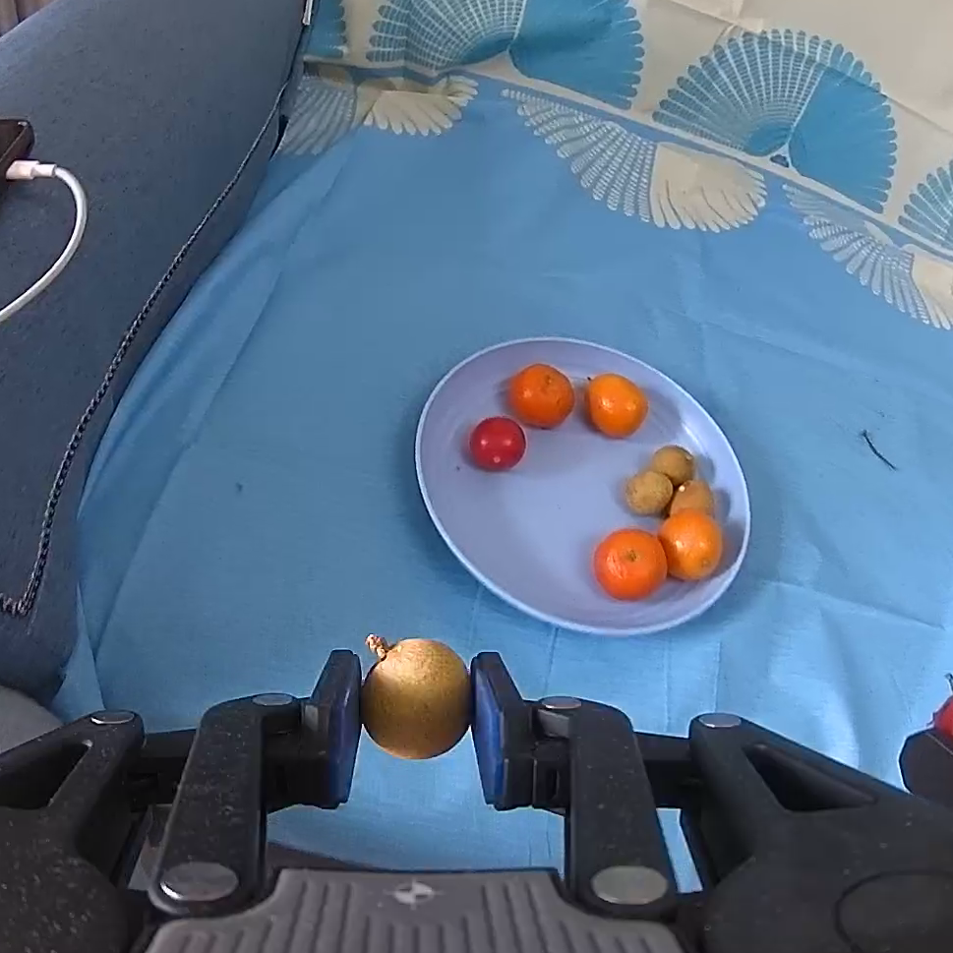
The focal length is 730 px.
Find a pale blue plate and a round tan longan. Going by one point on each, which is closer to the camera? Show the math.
Pale blue plate: at (440, 463), depth ≈ 39.0 cm
Round tan longan: at (414, 697), depth ≈ 12.6 cm
Compare the depths: 12.6 < 39.0
Closer: round tan longan
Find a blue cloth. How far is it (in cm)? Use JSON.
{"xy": [881, 580], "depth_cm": 39.5}
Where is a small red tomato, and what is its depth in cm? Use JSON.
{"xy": [498, 443], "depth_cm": 38.7}
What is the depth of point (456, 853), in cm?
29.5
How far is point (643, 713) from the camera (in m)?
0.334
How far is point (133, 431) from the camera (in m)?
0.384
